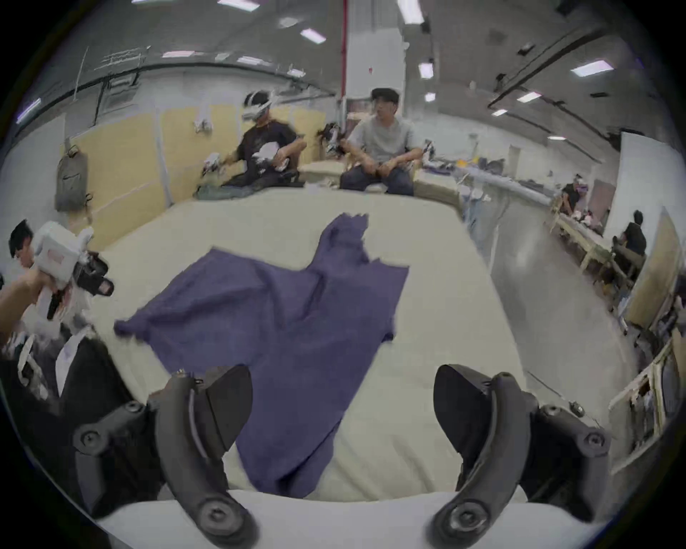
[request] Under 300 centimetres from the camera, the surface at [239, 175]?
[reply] Yes.
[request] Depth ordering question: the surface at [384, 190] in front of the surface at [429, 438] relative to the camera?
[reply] No.
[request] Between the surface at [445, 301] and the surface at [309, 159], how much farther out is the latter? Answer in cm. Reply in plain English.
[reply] The additional distance from the camera to the surface at [309, 159], beyond the surface at [445, 301], is 263.4 centimetres.
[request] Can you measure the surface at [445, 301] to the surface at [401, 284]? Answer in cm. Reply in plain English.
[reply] Measured point to point, the surface at [445, 301] and the surface at [401, 284] are 10.4 centimetres apart.
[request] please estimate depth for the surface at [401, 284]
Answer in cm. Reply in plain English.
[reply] Measured from the camera, the surface at [401, 284] is 43.9 centimetres away.
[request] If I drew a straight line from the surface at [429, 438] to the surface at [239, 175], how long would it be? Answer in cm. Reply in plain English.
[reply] distance from the surface at [429, 438] to the surface at [239, 175] is roughly 198.2 centimetres
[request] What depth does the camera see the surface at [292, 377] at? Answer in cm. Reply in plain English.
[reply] In camera coordinates, the surface at [292, 377] has a depth of 25.8 centimetres.
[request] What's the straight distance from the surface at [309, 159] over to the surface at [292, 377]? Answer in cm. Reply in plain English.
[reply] A string stretched from the surface at [309, 159] to the surface at [292, 377] would measure 350.7 centimetres.
